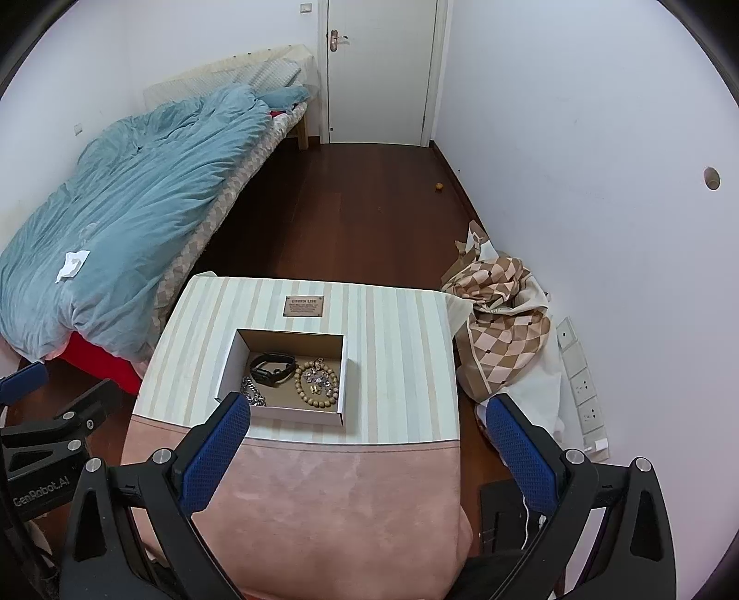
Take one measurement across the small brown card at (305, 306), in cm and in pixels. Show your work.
Real span ≈ 7.5 cm
Endpoints: (284, 306), (323, 306)
Apparent span = 323 − 284 = 39 px
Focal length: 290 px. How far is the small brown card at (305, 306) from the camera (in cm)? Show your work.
Distance from the camera = focal length × real span / apparent span = 290 × 7.5 / 39 = 55.8 cm
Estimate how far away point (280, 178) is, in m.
1.717
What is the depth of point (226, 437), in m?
0.084
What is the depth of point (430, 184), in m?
1.720
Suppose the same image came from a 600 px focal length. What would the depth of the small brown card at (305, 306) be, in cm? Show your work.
Distance from the camera = focal length × real span / apparent span = 600 × 7.5 / 39 = 115.4 cm
